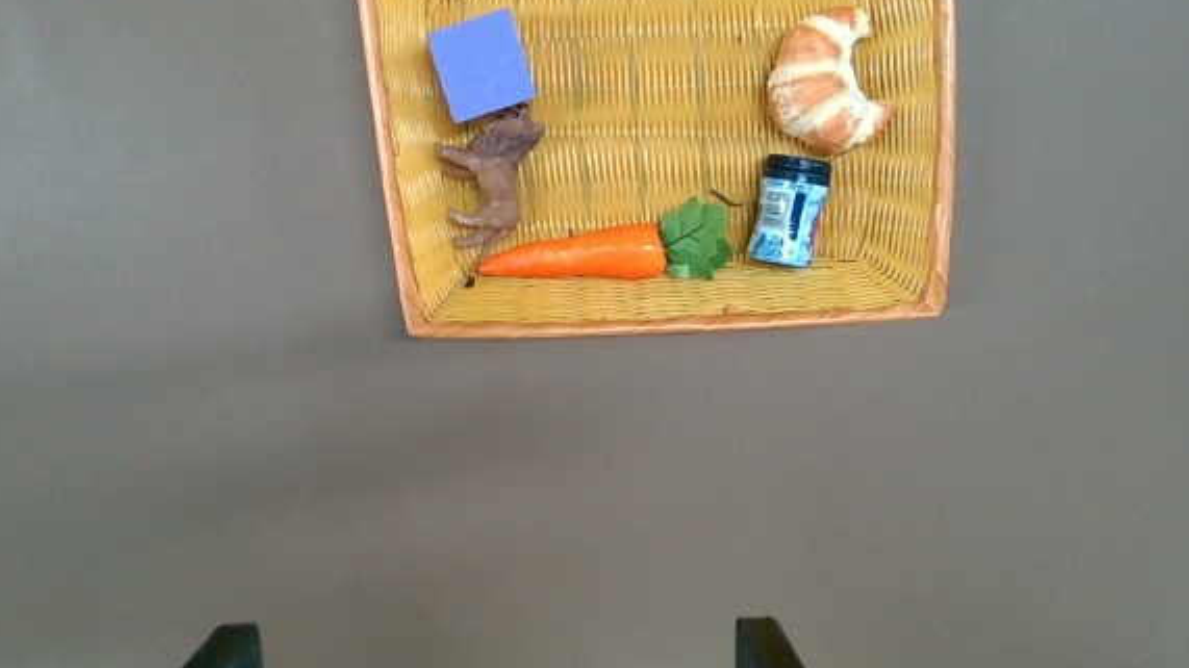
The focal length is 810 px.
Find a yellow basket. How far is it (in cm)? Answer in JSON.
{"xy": [654, 9], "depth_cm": 59.2}
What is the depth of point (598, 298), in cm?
60.5
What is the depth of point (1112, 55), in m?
0.592
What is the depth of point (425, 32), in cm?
58.6
